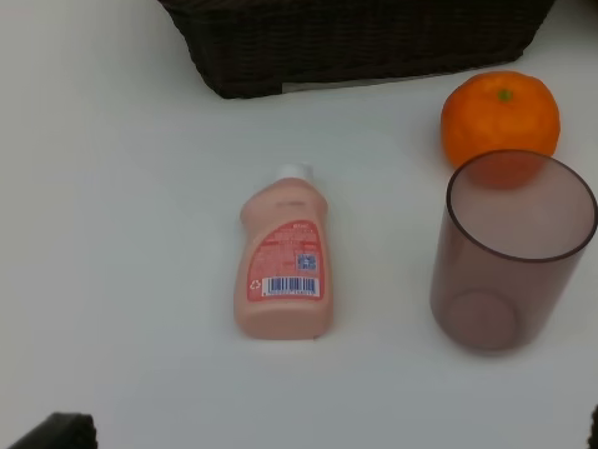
farther from viewpoint pixel (x=386, y=76) vs pixel (x=586, y=239) ... pixel (x=386, y=76)
pixel (x=513, y=95)–pixel (x=386, y=76) distance ... 109mm
sensor-to-pixel (x=8, y=420) distance ... 387mm
true distance pixel (x=197, y=108) to pixel (x=586, y=239) ... 290mm
